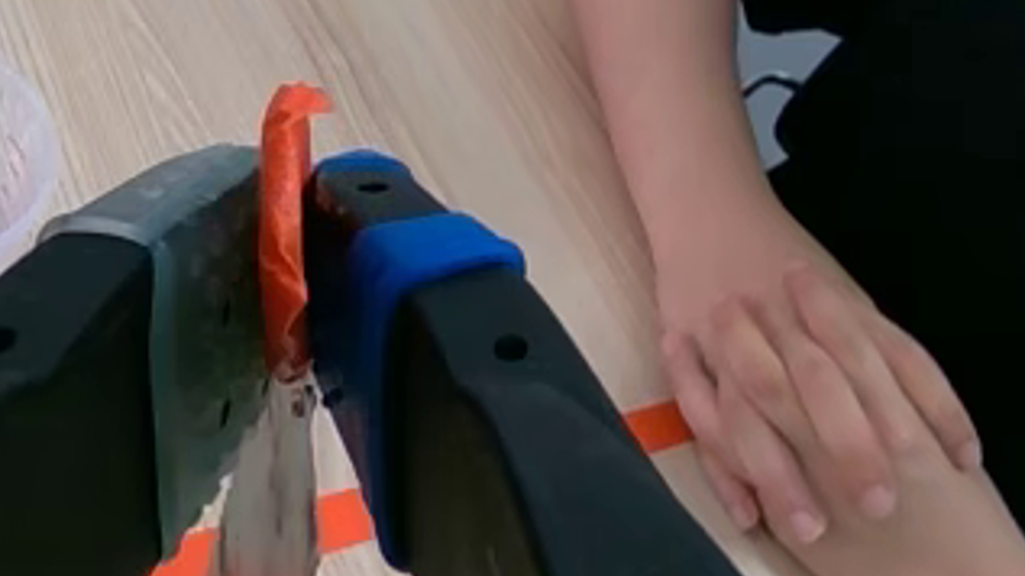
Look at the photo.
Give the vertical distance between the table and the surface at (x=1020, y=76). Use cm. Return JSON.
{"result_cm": 12.7}
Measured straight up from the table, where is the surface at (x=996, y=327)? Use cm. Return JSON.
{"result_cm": 3.7}
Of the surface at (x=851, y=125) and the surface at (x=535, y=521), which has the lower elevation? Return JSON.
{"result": "surface at (x=851, y=125)"}
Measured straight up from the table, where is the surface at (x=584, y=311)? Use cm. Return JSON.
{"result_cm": 0.0}
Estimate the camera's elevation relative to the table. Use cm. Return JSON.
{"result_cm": 38.2}
